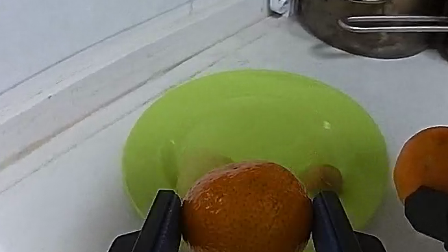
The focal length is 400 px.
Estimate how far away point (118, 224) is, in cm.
28.9
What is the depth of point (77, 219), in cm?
29.1
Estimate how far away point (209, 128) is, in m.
0.37
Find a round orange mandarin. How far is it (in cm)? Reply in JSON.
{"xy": [244, 222], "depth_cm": 10.4}
